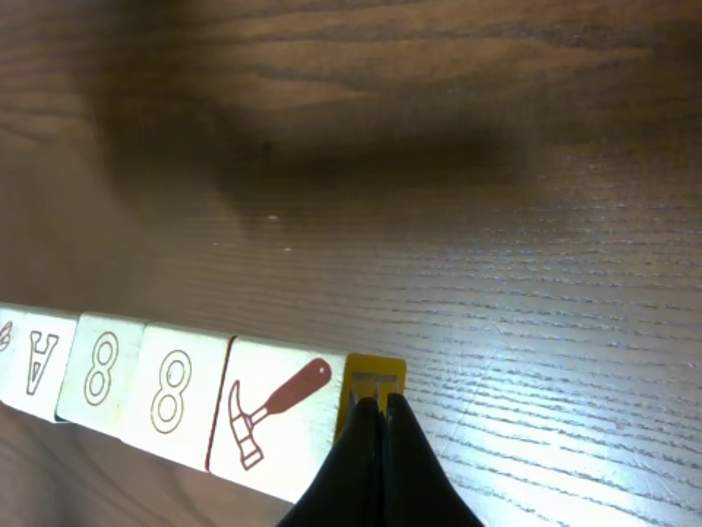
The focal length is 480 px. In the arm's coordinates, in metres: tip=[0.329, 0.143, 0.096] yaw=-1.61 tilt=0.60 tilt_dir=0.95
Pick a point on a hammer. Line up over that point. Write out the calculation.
Hammer: pixel (312, 375)
Where the gripper would land: (502, 324)
Offset right in the image ≈ -0.017 m
Offset up in the image ≈ 0.007 m, ignoring height (the point only appears below the landing spot because of the viewpoint)
Image right, in the arm's axes = (cos(yaw), sin(yaw)) = (cos(-1.61), sin(-1.61)) = (-0.039, -0.999)
Image up, in the arm's axes = (-sin(yaw), cos(yaw)) = (0.999, -0.039)
Move = offset right × image right + offset up × image up = -0.017 × (-0.039, -0.999) + 0.007 × (0.999, -0.039) = (0.008, 0.017) m
Target = tip + move = (0.329, 0.143) + (0.008, 0.017) = (0.337, 0.160) m
Distance to move = √(0.008² + 0.017²) = 0.019 m
Lined up already (within 0.02 m)? 0.019 < 0.02, so yes
